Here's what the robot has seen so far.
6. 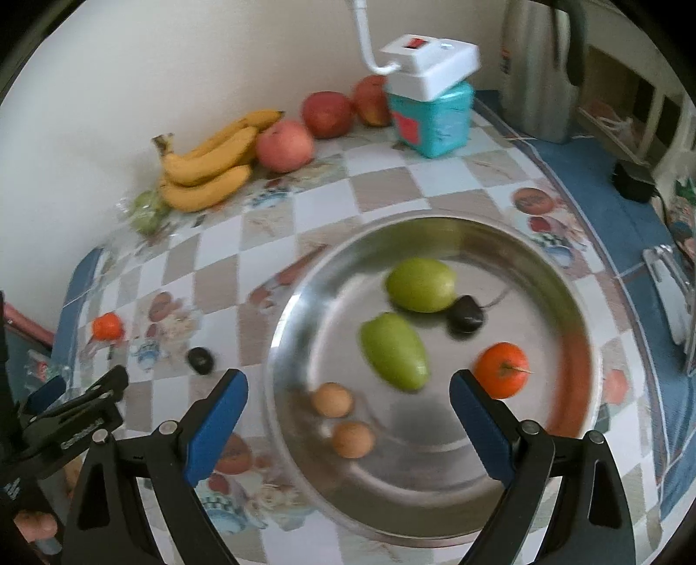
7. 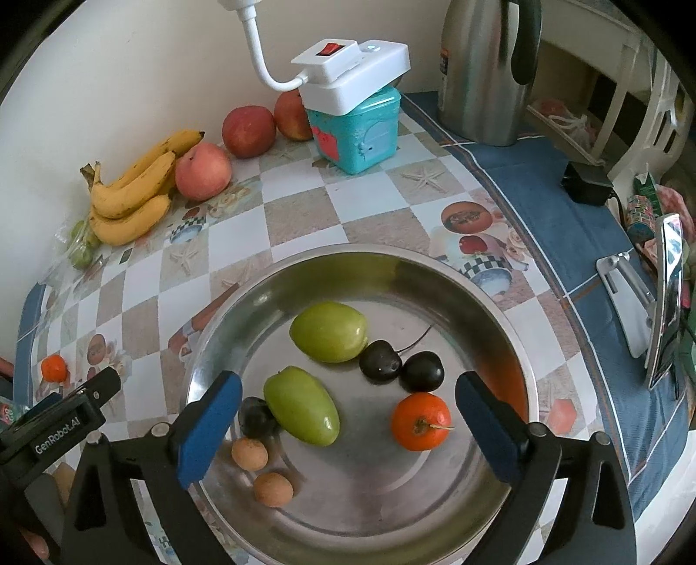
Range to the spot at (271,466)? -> About 157mm from the camera.
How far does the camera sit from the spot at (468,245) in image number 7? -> 208mm.
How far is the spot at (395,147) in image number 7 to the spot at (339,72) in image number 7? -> 126mm
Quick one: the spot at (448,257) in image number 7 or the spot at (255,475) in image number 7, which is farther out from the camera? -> the spot at (448,257) in image number 7
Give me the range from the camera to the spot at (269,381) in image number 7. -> Somewhere near 156mm.
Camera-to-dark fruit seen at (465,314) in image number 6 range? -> The depth is 167mm.
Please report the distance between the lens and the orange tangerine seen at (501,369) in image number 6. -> Looks like 135mm.
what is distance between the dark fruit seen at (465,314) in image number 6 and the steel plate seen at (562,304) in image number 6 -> About 77mm apart.
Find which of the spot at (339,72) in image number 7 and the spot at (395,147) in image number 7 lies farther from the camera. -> It would be the spot at (395,147) in image number 7.
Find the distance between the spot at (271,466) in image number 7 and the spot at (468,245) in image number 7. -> Close to 232mm.
